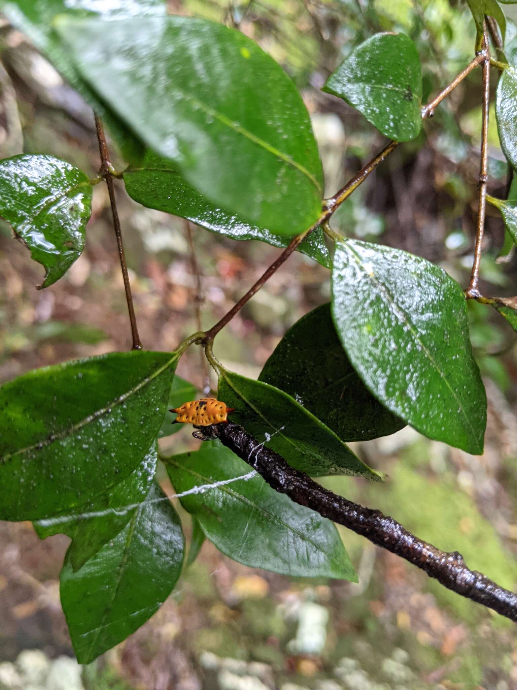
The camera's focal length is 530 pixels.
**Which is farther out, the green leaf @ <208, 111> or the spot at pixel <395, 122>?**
The spot at pixel <395, 122>.

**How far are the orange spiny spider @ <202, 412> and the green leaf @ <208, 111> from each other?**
Approximately 4.2 cm.

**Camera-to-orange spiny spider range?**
Approximately 7.7 cm.

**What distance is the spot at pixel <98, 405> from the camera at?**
Approximately 6.6 cm.

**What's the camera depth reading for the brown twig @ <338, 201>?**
Approximately 7.0 cm.

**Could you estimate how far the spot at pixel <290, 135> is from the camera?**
Approximately 5.7 cm.

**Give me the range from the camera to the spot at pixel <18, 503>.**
Approximately 6.2 cm.

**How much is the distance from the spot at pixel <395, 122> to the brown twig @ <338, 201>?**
Approximately 1.4 cm.

